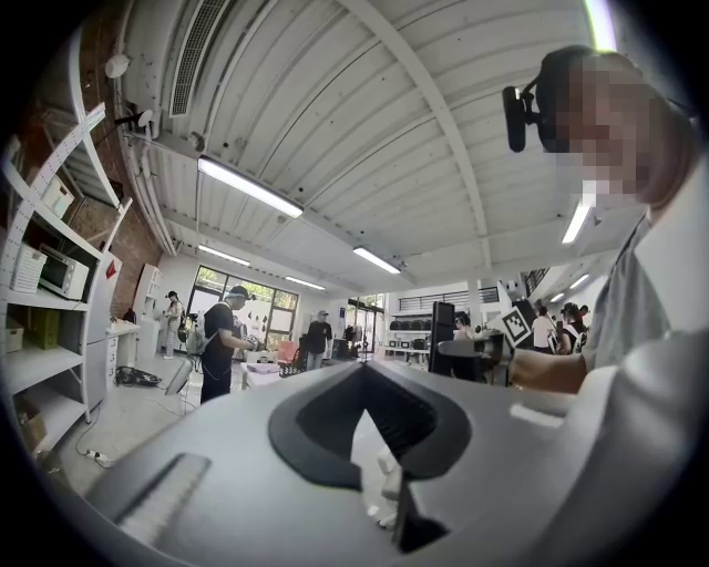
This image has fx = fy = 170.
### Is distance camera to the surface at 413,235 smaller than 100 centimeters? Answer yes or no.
No.

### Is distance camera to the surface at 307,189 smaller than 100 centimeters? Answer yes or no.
No.

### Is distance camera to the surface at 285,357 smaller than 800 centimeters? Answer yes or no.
Yes.

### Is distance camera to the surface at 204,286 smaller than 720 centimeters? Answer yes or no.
Yes.

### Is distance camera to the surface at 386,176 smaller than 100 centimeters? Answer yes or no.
No.

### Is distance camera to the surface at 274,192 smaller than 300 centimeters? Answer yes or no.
Yes.

